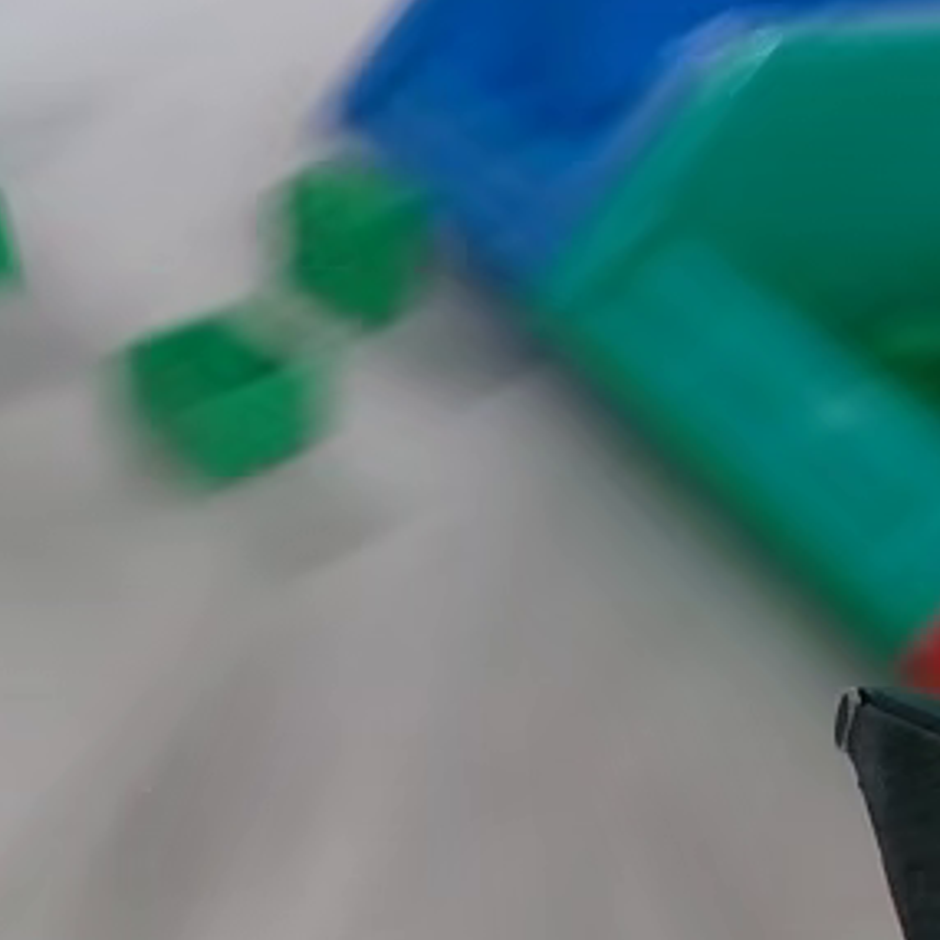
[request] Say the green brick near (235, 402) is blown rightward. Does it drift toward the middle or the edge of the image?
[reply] the middle
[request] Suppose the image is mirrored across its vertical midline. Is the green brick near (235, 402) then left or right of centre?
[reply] right
